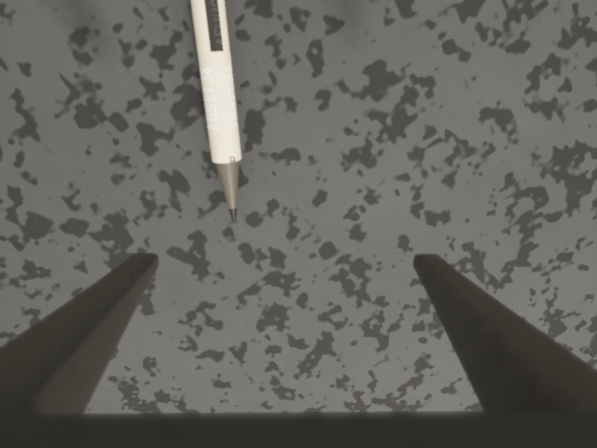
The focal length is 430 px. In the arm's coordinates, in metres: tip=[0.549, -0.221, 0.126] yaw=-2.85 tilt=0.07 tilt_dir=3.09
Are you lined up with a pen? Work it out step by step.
Pen: pixel (218, 93)
Spot straight below the gripper: (279, 205)
Gap right in the image ≈ -0.019 m
Gap up in the image ≈ 0.039 m
Image right, in the arm's axes = (cos(yaw), sin(yaw)) = (cos(-2.85), sin(-2.85)) = (-0.958, -0.287)
Image up, in the arm's axes = (-sin(yaw), cos(yaw)) = (0.287, -0.958)
Move = gap right * image right + gap up * image up = -0.019 * (-0.958, -0.287) + 0.039 * (0.287, -0.958) = (0.029, -0.032) m
Target = tip + move = (0.549, -0.221) + (0.029, -0.032) = (0.578, -0.253) m
Length of the move = sqrt(0.029^2 + (-0.032)^2) = 0.043 m
Lined up (within 0.02 m)? 0.043 >= 0.02, so no
